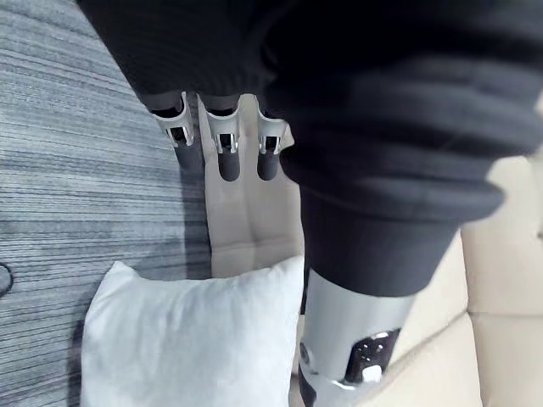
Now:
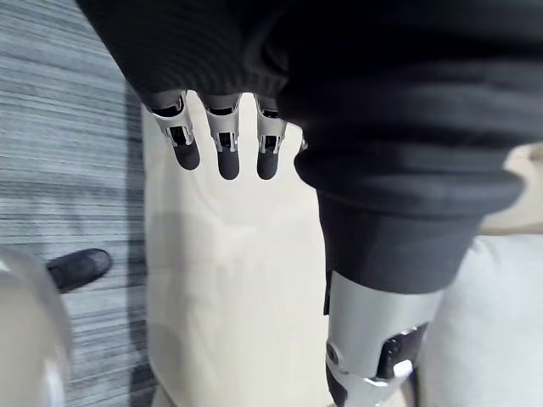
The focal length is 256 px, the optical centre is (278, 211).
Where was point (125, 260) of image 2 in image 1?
[183, 240]
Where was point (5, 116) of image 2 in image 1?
[64, 92]
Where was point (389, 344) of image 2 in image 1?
on the gripper
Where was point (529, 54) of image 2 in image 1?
on the gripper
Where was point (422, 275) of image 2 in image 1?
on the gripper
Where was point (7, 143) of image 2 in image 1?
[69, 120]
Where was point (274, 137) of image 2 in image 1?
on the gripper
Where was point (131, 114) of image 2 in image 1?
hidden
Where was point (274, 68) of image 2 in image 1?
on the gripper
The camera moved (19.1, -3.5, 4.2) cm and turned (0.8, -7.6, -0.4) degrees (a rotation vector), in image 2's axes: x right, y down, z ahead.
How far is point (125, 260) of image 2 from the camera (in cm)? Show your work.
Same point in image 1: (183, 240)
Lens distortion: small
With the camera's turn undone = (183, 240) rotated by (-0.8, 7.6, 0.4) degrees = (220, 242)
Shift in x = 220 - 125 = 95 px
Pixels from centre = 220 - 278 = -58 px
Depth = (focal length · move right - pixels from centre · move ahead) / shift = (256 · 19.1 - (-58) · 4.2) / 95 = (4889.6 - (-243.6)) / 95 = 5133.2 / 95 = 54.0 cm
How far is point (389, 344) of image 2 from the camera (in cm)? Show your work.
Same point in image 1: it moves with the camera, so can't triangulate
Depth by eye ≈ 7.2 cm
